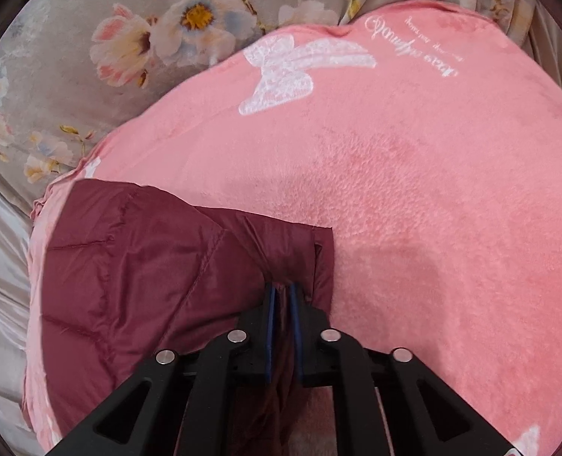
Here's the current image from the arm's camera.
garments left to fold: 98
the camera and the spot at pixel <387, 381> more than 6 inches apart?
No

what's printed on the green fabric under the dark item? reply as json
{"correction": "the fabric under the dark item is pink, not green", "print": "white shapes and white lettering"}

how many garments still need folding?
There are 98 garments left to fold.

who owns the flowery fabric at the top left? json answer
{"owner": null, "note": "can't tell from the photo"}

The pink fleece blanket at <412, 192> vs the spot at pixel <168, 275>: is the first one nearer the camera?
No

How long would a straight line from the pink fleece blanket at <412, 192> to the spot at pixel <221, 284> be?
5.4 inches

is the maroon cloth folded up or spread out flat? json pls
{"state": "folded up"}

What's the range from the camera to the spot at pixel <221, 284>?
4.3 inches

